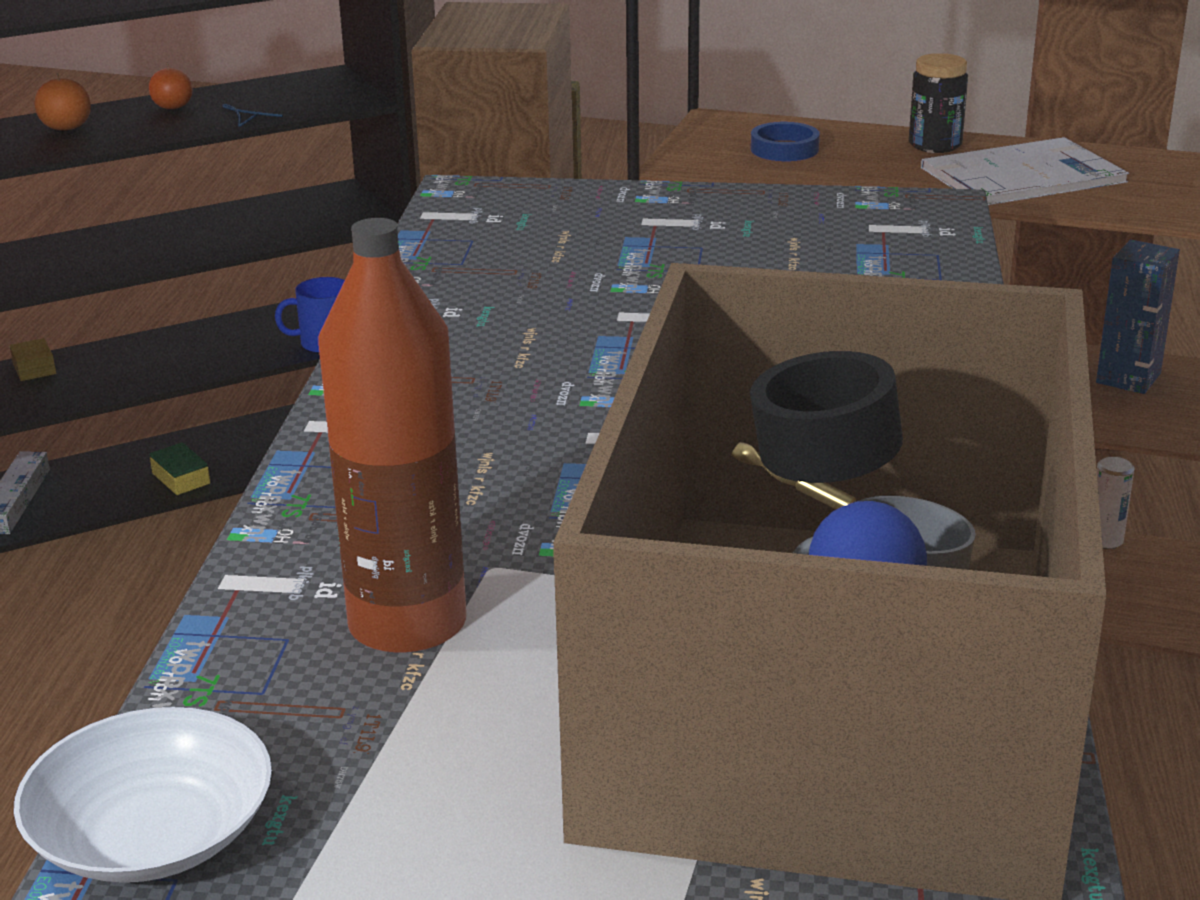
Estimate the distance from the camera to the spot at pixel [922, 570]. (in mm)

964 mm

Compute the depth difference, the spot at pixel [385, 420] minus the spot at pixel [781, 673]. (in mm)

182 mm

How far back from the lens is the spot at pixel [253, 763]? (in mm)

1131 mm

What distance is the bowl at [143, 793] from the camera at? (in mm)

1144 mm

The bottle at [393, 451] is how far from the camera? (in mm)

1200 mm

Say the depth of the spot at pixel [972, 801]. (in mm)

1023 mm

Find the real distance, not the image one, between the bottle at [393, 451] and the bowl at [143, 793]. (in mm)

275 mm

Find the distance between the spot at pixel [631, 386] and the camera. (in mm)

1159 mm

